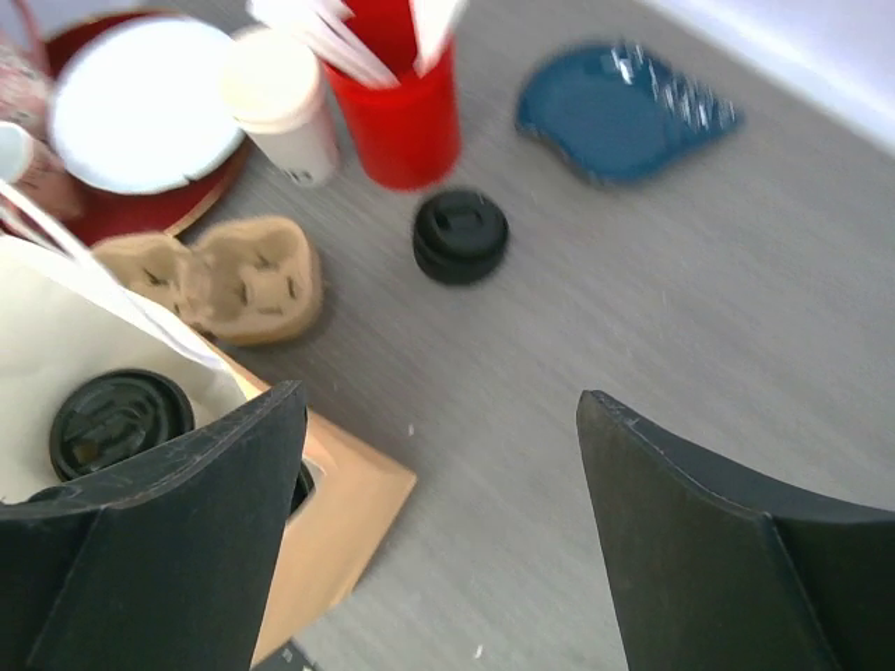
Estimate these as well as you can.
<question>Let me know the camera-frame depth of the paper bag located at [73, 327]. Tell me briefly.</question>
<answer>Approximately 318 mm.</answer>
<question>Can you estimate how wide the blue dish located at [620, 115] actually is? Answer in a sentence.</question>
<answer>I'd estimate 165 mm.</answer>
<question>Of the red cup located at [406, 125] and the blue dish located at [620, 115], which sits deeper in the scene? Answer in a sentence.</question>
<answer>The blue dish is farther.</answer>
